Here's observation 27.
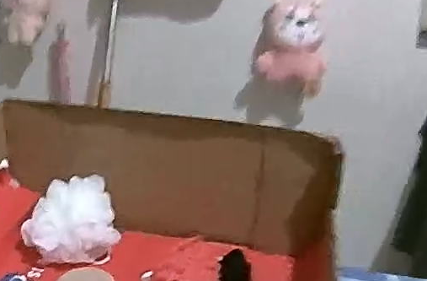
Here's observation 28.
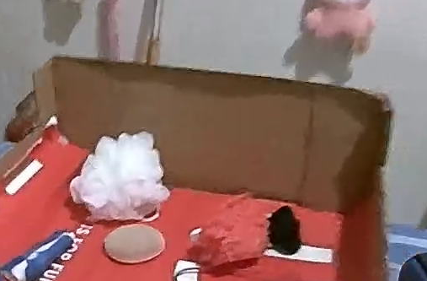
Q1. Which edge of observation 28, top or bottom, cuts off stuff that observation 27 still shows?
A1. top

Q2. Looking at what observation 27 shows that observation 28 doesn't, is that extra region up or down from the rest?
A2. up

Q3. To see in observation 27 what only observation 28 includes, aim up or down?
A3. down

